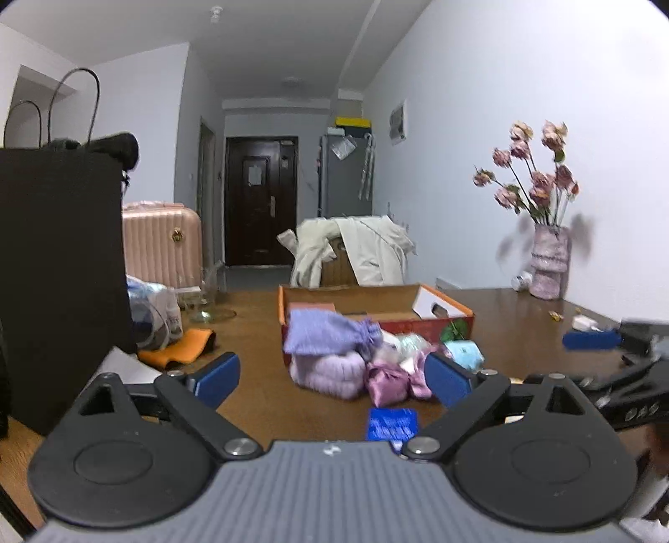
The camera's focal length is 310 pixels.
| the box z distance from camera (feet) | 2.3 |
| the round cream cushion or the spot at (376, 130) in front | Can't see any round cream cushion. |
